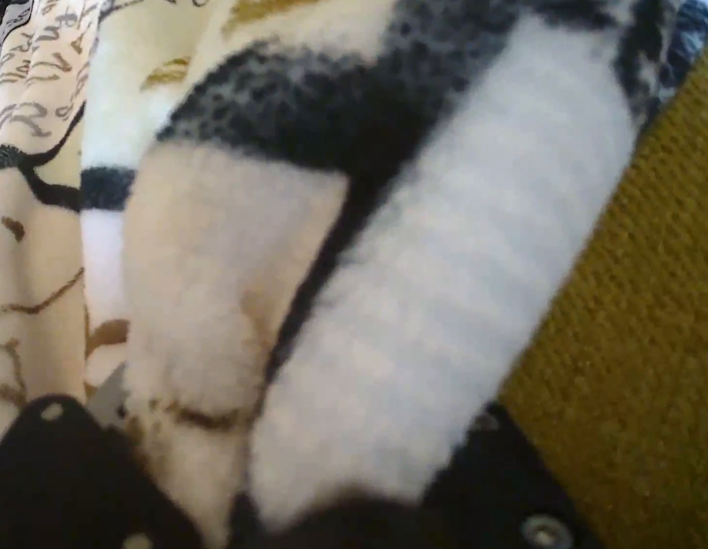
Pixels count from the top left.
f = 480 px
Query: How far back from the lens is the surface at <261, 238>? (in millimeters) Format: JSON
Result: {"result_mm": 72}
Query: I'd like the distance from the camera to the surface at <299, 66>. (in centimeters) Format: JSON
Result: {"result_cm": 7.6}
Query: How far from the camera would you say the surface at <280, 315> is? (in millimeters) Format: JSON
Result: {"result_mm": 71}
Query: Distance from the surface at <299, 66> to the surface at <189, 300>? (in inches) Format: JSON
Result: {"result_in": 1.7}
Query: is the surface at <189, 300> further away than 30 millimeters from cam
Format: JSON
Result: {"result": true}
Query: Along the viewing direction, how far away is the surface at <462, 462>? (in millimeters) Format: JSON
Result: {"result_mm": 70}
